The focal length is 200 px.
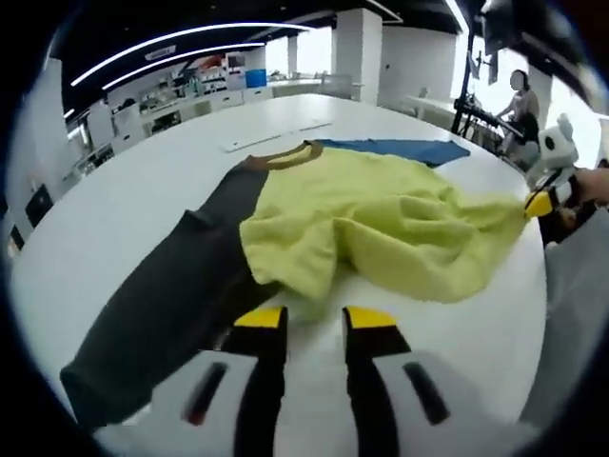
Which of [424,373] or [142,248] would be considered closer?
[424,373]

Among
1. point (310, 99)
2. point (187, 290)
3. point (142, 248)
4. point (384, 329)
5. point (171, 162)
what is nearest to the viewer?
point (384, 329)

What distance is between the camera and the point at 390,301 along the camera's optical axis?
144mm

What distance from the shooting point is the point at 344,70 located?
338.3cm

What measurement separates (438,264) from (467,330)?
7.0 centimetres

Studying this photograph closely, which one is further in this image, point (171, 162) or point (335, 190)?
point (171, 162)

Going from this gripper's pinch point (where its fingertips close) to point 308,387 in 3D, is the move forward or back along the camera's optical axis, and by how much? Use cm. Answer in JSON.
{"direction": "back", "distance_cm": 2.6}

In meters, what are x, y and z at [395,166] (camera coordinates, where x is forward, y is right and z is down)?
(0.277, 0.125, -0.088)

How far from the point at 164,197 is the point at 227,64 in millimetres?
5138

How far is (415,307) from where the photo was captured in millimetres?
138

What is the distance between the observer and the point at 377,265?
155mm

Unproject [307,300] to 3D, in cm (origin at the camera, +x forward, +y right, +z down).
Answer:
(14.6, -0.4, 5.8)

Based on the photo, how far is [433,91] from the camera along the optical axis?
3219mm

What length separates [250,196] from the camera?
0.777 ft

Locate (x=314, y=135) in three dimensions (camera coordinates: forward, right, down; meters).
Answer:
(0.410, 0.004, -0.194)

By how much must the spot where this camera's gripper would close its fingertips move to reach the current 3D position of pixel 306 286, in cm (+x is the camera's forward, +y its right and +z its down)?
(0.9, -0.2, -0.8)

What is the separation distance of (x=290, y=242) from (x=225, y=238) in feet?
0.250

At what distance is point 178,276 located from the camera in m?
0.151

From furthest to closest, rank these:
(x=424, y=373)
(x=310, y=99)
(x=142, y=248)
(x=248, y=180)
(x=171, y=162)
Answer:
1. (x=310, y=99)
2. (x=171, y=162)
3. (x=248, y=180)
4. (x=142, y=248)
5. (x=424, y=373)

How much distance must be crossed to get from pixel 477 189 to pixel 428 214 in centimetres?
22.4

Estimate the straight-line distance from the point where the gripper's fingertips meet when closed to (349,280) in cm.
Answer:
4.7

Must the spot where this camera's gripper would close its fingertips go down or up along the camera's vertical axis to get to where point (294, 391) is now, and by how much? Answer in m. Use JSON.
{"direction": "down", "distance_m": 0.057}

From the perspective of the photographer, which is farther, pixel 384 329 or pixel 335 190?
pixel 335 190

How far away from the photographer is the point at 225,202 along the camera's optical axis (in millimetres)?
227

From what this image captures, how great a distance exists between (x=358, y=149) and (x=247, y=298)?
1.019 feet

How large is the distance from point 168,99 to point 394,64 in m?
5.813

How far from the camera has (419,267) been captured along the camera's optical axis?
0.479ft
